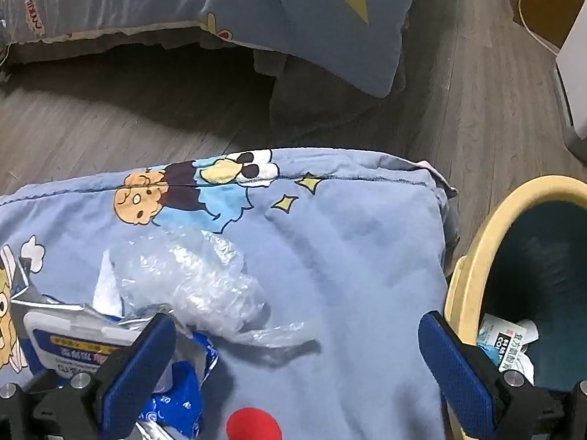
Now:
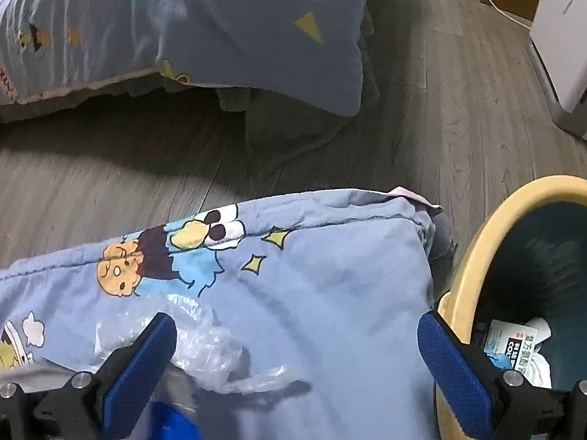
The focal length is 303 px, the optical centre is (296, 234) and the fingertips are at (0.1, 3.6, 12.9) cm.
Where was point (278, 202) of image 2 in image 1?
[312, 153]
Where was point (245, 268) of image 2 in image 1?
[276, 206]
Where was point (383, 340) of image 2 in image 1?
[400, 293]
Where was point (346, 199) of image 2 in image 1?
[376, 162]
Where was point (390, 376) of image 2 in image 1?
[403, 329]
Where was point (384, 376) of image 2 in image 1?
[397, 328]
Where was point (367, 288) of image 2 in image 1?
[390, 241]
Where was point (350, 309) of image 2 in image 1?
[373, 258]
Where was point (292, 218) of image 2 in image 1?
[325, 168]
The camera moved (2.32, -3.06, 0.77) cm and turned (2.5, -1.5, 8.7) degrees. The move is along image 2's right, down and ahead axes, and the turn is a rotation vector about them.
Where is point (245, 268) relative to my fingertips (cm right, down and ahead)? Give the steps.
Match in image 1: (276, 206)
Lens distortion: small
Corrected for the turn = (276, 206) rotated by (-2.5, 1.5, -8.7) degrees = (281, 222)
Shift in y = 222 - 268 = -46 px
Pixels from centre = 222 - 234 = -12 px
Depth = (focal length × move down - pixels from centre × move ahead) / shift = (303 × (-3.06) - (-12) × 0.77) / (-46) = (-927.18 - (-9.24)) / (-46) = -917.94 / (-46) = 20.0 cm
Right of the camera = (x - centre x) × depth / focal length = (245 - 296) × 20.0 / 303 = -3.4 cm
Down from the camera = (y - centre y) × depth / focal length = (268 - 234) × 20.0 / 303 = 2.2 cm
Offset = (right, down, depth) - fingertips = (-3.4, 2.2, 20.0) - (0.1, 3.6, 12.9) = (-3.5, -1.4, 7.1) cm
Between the fingers? no
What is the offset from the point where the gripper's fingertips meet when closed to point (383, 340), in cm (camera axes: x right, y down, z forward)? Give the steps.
Match in image 1: (400, 293)
Lens distortion: too large to triangulate
Depth by eye ≈ 17.1 cm
Right of the camera ≈ 5.3 cm
Down from the camera ≈ 6.4 cm
Offset = (right, down, depth) - fingertips = (5.3, 6.4, 17.1) - (0.1, 3.6, 12.9) = (5.2, 2.8, 4.2) cm
Between the fingers? no
